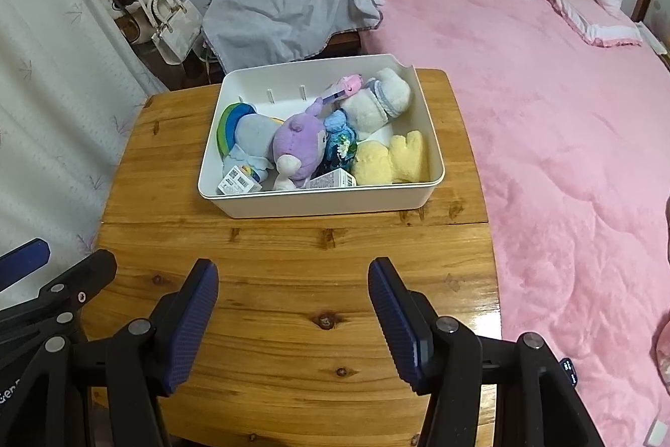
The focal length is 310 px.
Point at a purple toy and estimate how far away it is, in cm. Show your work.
Pixel: (299, 143)
Opposite edges: (273, 143), (324, 143)
Size in pixels = 324 - 273 = 51 px
Real size ≈ 6.8 cm
Depth = focal length * real size / size in pixels = 310 * 6.8 / 51 = 41.3 cm
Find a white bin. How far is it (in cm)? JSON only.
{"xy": [271, 88], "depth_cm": 52.2}
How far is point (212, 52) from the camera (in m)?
0.920
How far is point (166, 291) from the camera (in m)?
0.416
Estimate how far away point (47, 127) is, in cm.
50.6
